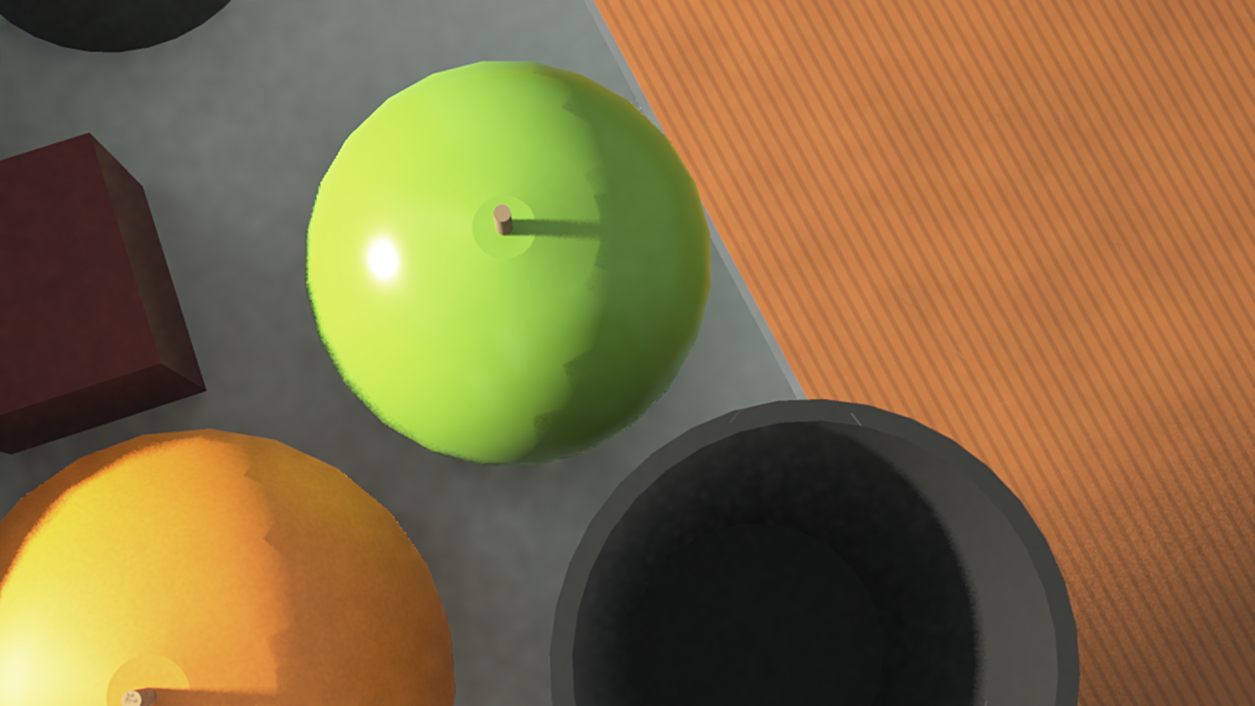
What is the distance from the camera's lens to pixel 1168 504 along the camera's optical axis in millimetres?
1195

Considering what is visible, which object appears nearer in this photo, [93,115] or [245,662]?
[245,662]

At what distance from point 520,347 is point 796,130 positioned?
96.2cm

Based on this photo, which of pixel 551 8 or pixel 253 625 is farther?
pixel 551 8

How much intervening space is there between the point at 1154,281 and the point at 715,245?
93.6cm

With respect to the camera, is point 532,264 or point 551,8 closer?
point 532,264

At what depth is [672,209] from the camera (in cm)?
28.7

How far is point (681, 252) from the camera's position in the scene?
28.7 cm

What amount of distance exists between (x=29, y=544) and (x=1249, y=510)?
3.452ft

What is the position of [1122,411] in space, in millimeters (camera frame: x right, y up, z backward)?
(318, -37, -1202)

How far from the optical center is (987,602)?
0.898 ft

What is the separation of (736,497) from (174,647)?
0.308 feet

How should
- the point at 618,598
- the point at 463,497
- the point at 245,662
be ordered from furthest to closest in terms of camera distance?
1. the point at 463,497
2. the point at 618,598
3. the point at 245,662

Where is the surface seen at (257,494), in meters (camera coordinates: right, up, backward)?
(-0.053, -0.020, -0.269)

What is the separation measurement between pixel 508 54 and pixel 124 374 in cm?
9.5

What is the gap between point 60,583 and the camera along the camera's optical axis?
25.8cm

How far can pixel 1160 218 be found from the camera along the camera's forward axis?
1.220 metres

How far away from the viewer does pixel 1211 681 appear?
118.1cm

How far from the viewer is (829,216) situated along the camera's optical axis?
3.976 ft

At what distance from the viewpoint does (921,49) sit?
1.229m

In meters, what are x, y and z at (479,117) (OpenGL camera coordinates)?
(-0.022, 0.035, -0.281)

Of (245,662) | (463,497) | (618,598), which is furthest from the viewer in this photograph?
(463,497)

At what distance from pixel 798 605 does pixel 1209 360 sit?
0.949 metres
